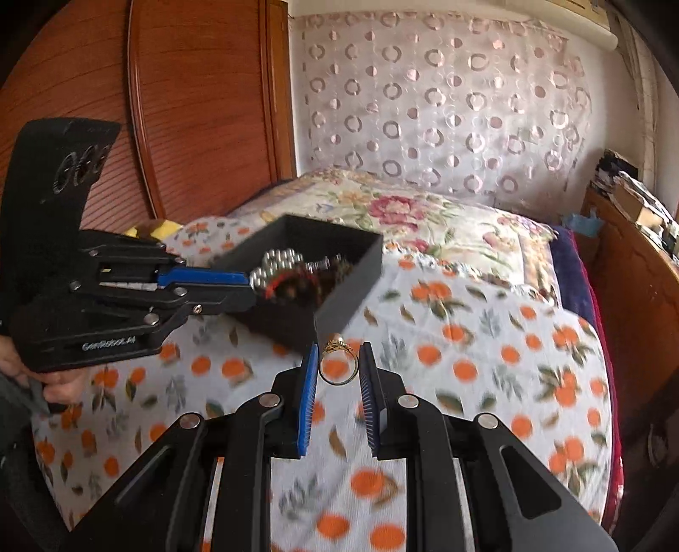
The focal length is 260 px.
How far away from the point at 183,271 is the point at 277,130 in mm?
1366

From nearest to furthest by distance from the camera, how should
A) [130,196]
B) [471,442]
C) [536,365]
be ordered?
1. [471,442]
2. [536,365]
3. [130,196]

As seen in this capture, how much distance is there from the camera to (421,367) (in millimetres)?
200

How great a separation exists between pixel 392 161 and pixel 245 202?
130.4 cm

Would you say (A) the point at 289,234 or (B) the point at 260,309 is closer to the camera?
(B) the point at 260,309

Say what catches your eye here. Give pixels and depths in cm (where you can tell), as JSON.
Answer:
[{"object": "box", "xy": [348, 305], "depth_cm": 22.3}, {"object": "patterned curtain", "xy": [446, 105], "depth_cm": 142.4}, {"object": "wooden wardrobe", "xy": [191, 105], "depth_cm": 72.1}, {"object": "gold ring", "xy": [336, 347]}]

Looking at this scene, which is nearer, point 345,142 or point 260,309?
point 260,309

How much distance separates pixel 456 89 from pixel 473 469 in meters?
2.060

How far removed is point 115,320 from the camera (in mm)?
82

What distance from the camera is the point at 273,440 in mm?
62

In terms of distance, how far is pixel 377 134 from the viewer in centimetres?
179.8

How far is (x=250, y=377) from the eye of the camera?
0.649ft

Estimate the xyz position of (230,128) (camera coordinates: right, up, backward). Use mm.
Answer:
(-485, 709, -950)

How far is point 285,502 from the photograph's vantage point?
4.80 inches

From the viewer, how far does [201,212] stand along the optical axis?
97.5 cm

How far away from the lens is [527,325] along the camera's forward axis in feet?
0.724

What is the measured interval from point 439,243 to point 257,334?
79.1cm

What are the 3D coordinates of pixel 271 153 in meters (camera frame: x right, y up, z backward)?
(-0.357, 0.714, -1.246)
